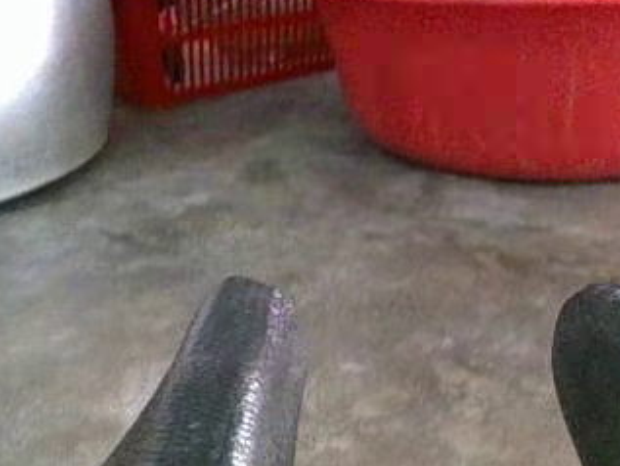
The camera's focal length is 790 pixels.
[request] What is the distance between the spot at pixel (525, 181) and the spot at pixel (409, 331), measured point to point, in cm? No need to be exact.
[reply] About 14 cm, straight-line.
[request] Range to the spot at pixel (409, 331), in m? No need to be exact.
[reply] 0.25 m or so.
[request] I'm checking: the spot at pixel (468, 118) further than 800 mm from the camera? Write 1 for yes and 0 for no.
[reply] 0
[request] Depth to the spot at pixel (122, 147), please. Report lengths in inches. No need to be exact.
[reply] It's roughly 17 in from the lens.
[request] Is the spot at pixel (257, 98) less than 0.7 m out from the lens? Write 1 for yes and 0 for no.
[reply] 1
